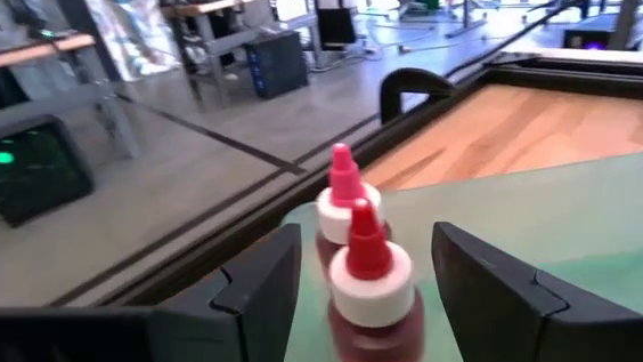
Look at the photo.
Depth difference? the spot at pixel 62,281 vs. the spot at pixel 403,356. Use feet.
approximately 5.0ft
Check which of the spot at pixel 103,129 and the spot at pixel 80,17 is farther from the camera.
the spot at pixel 80,17
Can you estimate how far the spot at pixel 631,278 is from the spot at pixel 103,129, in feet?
approximately 11.9ft
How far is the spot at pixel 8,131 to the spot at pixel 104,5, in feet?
approximately 8.6ft
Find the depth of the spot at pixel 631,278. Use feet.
approximately 0.7ft
